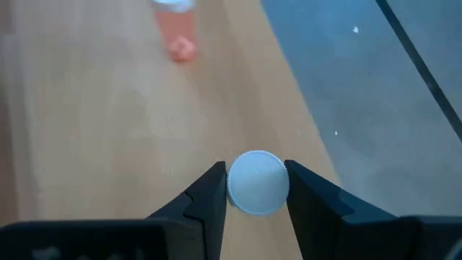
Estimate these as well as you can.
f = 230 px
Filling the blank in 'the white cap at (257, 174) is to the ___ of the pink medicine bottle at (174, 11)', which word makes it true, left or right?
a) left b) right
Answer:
b
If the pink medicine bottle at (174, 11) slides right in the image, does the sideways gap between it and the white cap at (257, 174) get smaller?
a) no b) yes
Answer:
b
